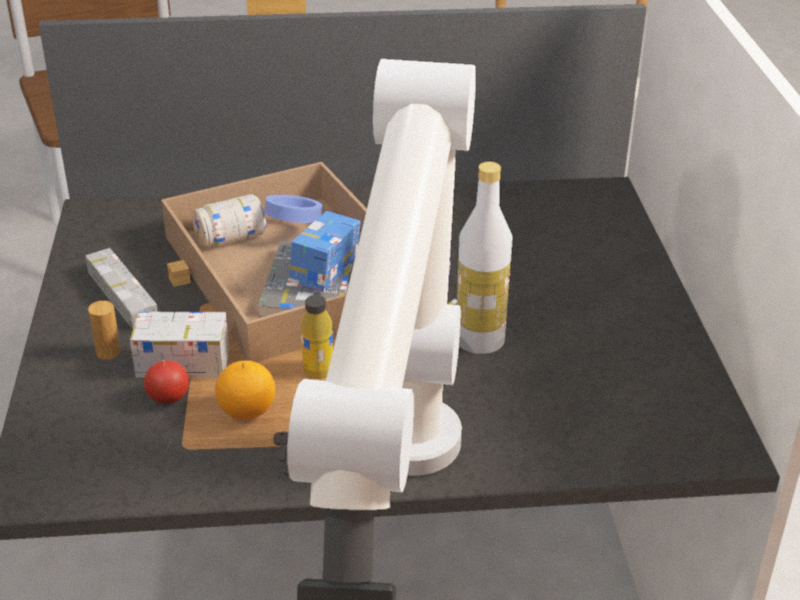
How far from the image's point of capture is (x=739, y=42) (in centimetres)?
166.9

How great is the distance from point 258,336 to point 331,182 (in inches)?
17.55

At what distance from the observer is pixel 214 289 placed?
1.866 metres

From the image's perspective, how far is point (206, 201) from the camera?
6.797 ft

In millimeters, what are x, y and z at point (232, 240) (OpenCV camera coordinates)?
(-286, -101, 2033)

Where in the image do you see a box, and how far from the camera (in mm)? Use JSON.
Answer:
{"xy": [181, 342], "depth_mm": 1722}

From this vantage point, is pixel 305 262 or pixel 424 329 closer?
pixel 424 329

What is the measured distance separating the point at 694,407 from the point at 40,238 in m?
2.236

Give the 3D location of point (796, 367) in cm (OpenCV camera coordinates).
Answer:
(50.8, 8.6, 152.7)

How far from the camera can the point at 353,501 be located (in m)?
1.151

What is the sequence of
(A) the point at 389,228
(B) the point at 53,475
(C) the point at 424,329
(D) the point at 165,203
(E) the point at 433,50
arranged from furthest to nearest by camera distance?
1. (E) the point at 433,50
2. (D) the point at 165,203
3. (B) the point at 53,475
4. (C) the point at 424,329
5. (A) the point at 389,228

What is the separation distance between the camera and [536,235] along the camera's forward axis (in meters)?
2.091

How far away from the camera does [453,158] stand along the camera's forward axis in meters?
1.443

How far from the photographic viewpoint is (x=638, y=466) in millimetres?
1613

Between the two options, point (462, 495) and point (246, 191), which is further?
point (246, 191)

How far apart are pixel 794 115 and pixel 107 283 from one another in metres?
1.063

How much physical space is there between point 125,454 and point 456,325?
494mm

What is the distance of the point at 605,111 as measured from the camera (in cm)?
228.0
